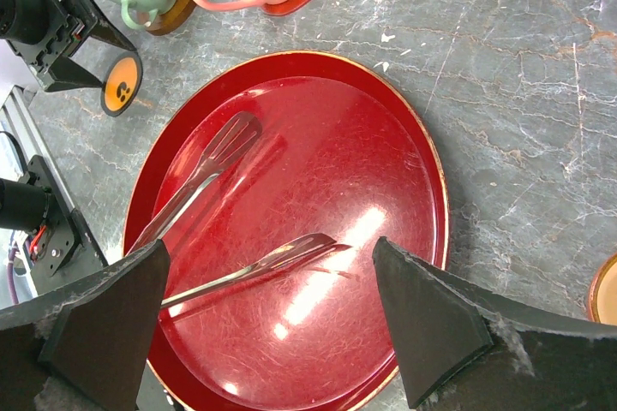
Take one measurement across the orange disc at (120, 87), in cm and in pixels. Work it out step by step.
True span ~ 8.7 cm
Endpoints: (111, 116), (132, 52)
Span in the image = sqrt((132 - 111)**2 + (116 - 52)**2) = 67 px
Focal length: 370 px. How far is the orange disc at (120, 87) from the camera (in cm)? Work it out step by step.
Depth = focal length * true span / span in the image = 370 * 8.7 / 67 = 48.0 cm
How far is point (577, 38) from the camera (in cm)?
22.5
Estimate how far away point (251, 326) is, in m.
0.301
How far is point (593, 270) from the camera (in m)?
0.200
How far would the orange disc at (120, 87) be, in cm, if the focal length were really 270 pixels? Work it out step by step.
Depth = focal length * true span / span in the image = 270 * 8.7 / 67 = 35.1 cm
